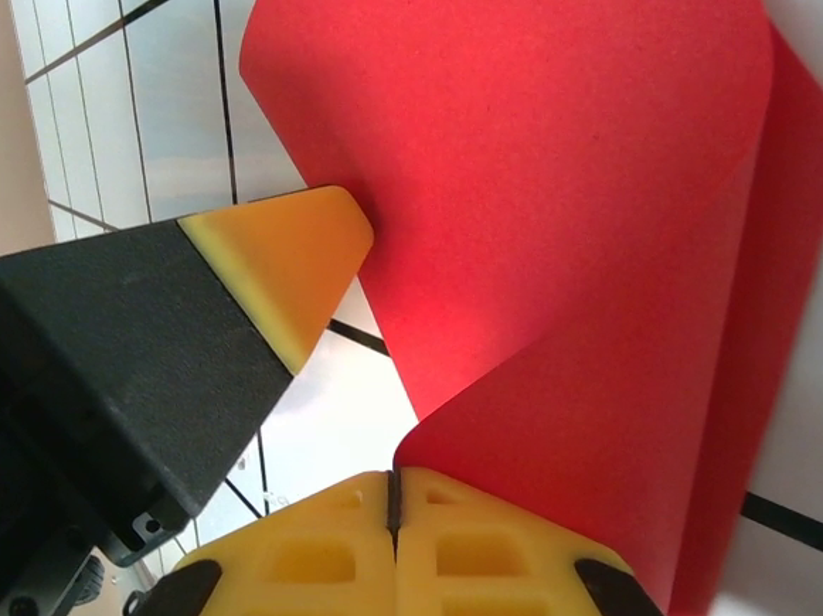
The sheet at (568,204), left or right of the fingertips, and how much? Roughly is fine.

Looks like 3 centimetres to the right.

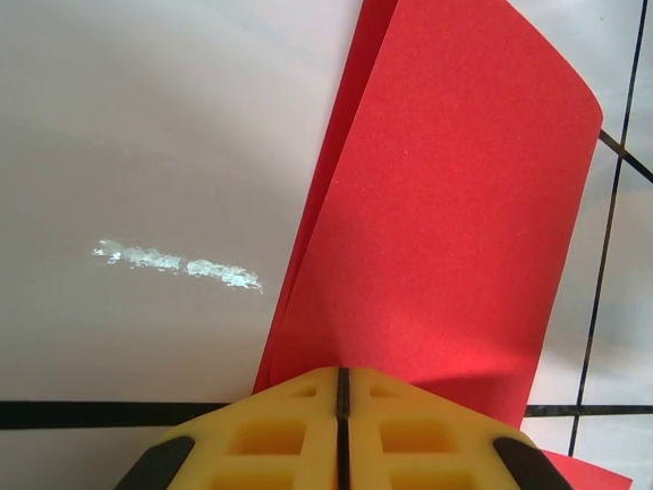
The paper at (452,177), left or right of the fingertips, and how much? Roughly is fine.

Looks like 3 centimetres to the right.

